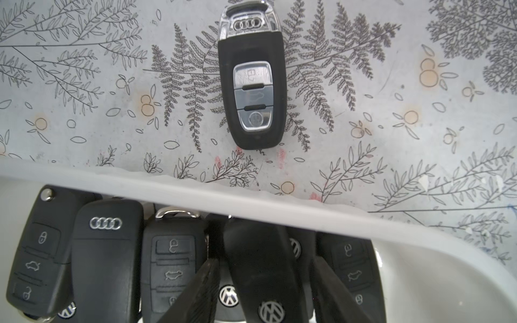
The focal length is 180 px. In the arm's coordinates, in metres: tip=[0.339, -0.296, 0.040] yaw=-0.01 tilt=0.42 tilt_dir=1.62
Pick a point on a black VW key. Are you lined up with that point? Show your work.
Black VW key: pixel (265, 282)
Going straight down, the gripper lands at: (261, 265)
Error right in the image: about 0.003 m
Error up in the image: about -0.001 m
Image right, in the arm's axes = (cos(yaw), sin(yaw)) = (cos(-0.01), sin(-0.01)) = (1.000, -0.010)
Image up, in the arm's axes = (-sin(yaw), cos(yaw)) = (0.010, 1.000)
Move = error right * image right + error up * image up = 0.003 * (1.000, -0.010) + (-0.001) * (0.010, 1.000) = (0.003, -0.001) m
Goal = tip + move = (0.339, -0.296) + (0.003, -0.001) = (0.342, -0.297) m
Distance to move = sqrt(0.003^2 + (-0.001)^2) = 0.003 m
Lined up (within 0.02 m)? 0.003 < 0.02, so yes
